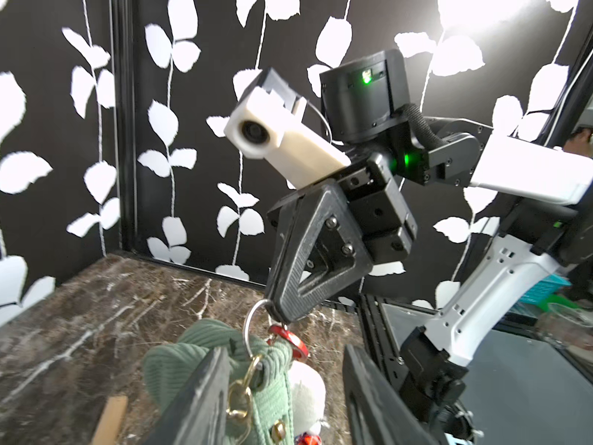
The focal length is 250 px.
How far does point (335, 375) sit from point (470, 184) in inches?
16.27

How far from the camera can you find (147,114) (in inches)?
24.94

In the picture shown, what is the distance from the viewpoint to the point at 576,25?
519 mm

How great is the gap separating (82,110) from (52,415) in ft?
1.75

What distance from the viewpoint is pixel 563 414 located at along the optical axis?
1.783 feet

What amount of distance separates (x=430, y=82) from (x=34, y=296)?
37.63 inches

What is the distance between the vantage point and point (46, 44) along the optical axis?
42.0 centimetres

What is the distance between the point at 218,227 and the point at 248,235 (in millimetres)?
89

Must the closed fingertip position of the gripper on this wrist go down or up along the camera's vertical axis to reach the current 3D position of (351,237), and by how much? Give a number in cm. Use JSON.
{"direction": "up", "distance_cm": 3.9}

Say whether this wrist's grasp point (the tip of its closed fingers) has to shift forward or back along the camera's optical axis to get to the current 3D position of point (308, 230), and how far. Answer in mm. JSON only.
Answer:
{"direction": "forward", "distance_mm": 48}

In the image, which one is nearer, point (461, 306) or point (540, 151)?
point (540, 151)

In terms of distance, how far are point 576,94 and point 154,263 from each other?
1.06m

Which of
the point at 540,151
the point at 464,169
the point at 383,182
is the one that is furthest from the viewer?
the point at 540,151

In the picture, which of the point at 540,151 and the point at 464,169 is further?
the point at 540,151

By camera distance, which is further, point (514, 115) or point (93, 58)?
point (514, 115)

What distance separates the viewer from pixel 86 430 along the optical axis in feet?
1.11

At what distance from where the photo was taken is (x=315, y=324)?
0.61 metres

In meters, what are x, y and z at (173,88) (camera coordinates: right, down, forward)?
(-0.313, -0.318, 0.607)

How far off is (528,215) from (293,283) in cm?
39.4

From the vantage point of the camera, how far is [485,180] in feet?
0.84

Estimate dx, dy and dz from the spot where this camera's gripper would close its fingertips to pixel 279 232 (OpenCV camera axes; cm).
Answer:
(-0.7, -4.2, 6.5)

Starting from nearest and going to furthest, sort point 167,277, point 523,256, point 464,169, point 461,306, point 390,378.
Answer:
1. point 464,169
2. point 523,256
3. point 461,306
4. point 390,378
5. point 167,277

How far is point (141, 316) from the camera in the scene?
52.1 centimetres

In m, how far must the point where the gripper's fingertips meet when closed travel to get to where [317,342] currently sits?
0.51

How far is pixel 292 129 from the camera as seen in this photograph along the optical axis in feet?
0.52

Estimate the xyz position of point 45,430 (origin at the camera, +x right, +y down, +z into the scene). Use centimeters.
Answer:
(-34.0, 26.4, 32.7)

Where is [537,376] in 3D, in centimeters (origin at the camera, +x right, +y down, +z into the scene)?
(56.7, 33.8, 62.4)
